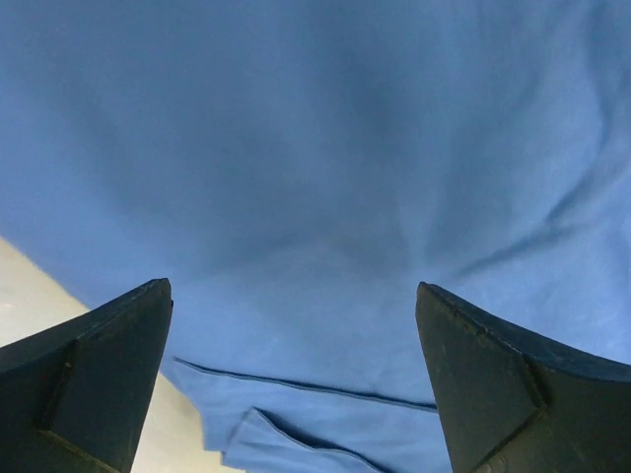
The distance from the camera to pixel [612, 168] is 5.3 in.
Of pixel [221, 293] and pixel [19, 147], the one sitting further away is pixel [221, 293].
The real-world distance between pixel [19, 147] and pixel [390, 269] is approximately 6.5 in.
